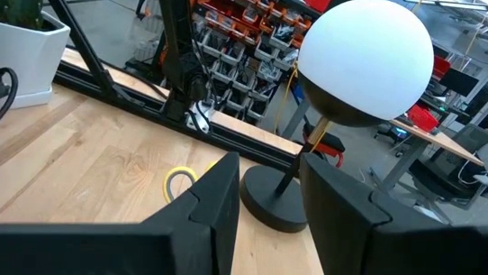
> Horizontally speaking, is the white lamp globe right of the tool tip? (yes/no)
Yes.
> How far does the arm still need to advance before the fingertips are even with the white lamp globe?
305 millimetres.
